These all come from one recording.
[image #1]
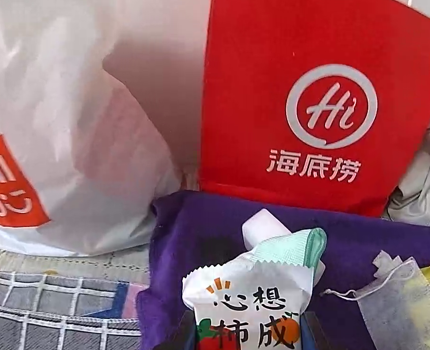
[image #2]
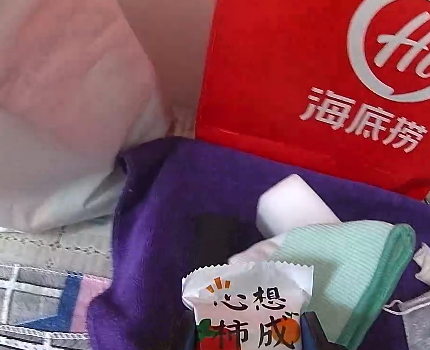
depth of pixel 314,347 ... 7.9 cm
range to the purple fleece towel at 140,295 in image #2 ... 13.1 cm
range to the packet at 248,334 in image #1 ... 9.6 cm
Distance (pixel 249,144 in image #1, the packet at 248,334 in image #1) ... 19.9 cm
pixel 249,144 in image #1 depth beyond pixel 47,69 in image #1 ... 12.7 cm
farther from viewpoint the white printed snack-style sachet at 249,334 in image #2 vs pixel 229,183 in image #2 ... pixel 229,183 in image #2
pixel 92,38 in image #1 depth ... 15.5 cm
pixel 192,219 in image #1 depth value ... 28.3 cm
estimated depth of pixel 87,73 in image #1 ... 16.4 cm
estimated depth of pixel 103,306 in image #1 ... 23.6 cm
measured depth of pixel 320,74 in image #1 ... 22.4 cm
